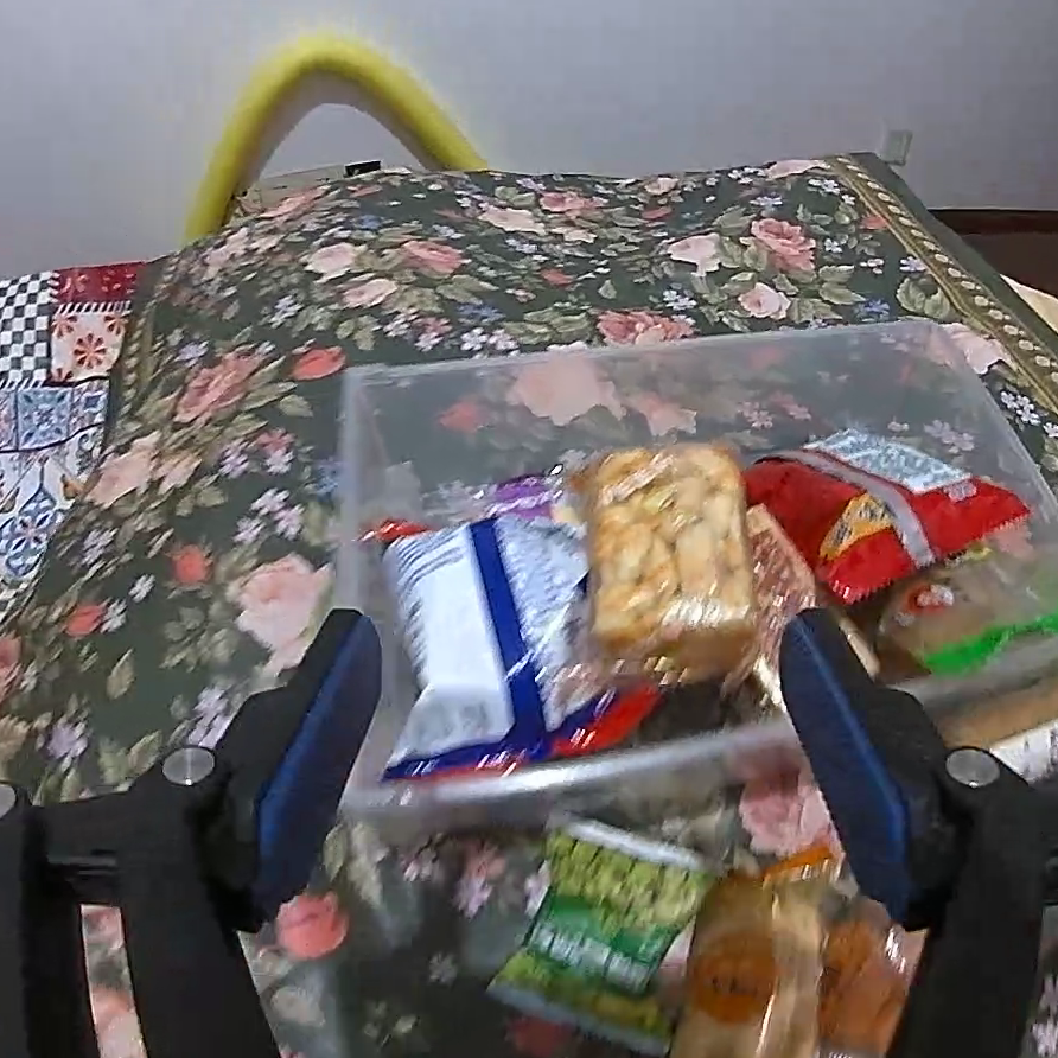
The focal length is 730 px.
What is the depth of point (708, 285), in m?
0.493
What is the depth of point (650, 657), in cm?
19.0
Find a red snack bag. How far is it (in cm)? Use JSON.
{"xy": [892, 516], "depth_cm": 22.8}
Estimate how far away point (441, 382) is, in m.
0.270
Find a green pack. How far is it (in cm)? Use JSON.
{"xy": [607, 925], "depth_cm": 18.2}
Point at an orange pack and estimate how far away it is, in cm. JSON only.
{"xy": [750, 1008], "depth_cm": 15.1}
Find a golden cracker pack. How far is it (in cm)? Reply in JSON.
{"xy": [673, 575], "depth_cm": 19.3}
